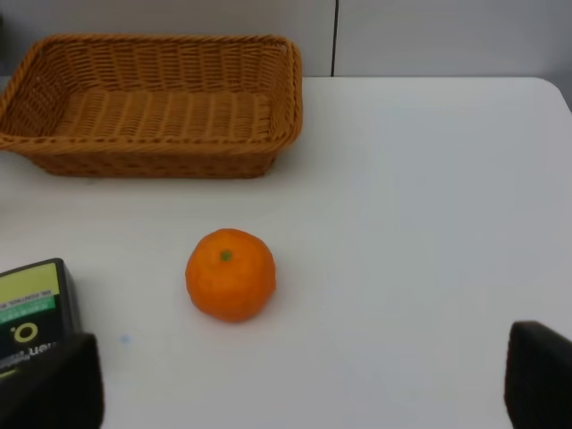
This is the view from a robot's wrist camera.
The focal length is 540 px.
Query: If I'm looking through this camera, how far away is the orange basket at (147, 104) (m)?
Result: 0.636
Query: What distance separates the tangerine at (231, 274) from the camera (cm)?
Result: 40.4
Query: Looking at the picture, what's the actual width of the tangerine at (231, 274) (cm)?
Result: 7.0
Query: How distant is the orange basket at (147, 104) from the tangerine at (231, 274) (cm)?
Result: 31.6
